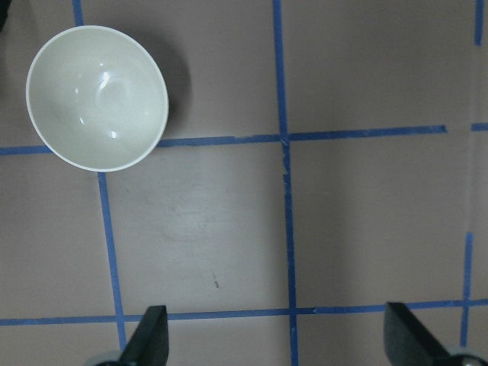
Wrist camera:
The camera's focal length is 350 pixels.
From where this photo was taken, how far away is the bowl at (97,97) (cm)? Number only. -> 44.1
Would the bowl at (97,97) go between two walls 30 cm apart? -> Yep.
